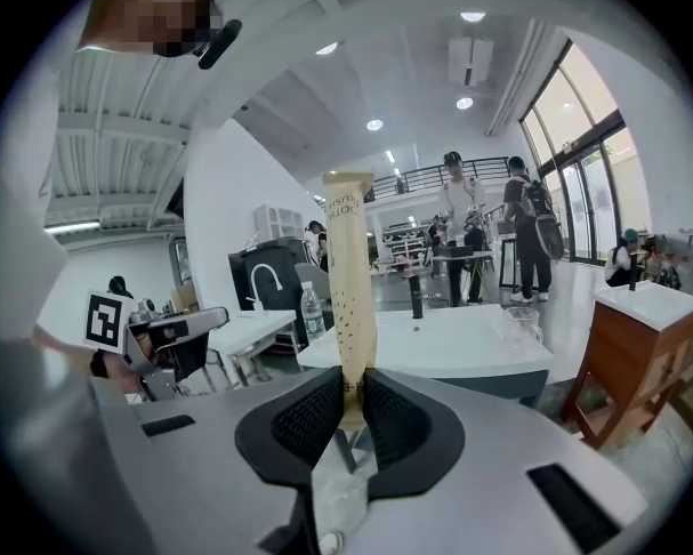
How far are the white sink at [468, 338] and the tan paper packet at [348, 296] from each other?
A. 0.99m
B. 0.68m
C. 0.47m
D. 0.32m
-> C
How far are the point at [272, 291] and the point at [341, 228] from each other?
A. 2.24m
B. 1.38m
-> B
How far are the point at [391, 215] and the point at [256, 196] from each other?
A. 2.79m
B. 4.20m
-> B
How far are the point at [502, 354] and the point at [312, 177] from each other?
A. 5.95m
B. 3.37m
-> A
